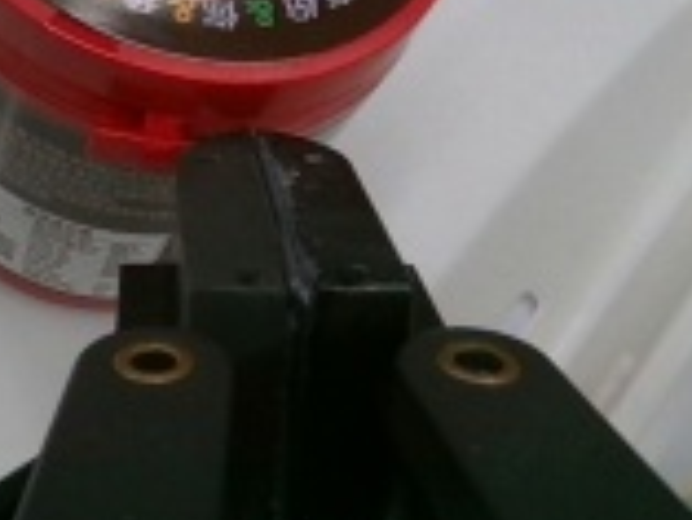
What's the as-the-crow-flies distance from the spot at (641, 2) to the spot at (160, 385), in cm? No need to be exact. 19cm
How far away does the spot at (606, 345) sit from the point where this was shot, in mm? 189mm
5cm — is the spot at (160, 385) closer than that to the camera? no
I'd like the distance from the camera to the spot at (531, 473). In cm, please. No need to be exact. 7cm
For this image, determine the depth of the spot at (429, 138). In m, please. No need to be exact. 0.19m
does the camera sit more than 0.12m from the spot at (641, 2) yes
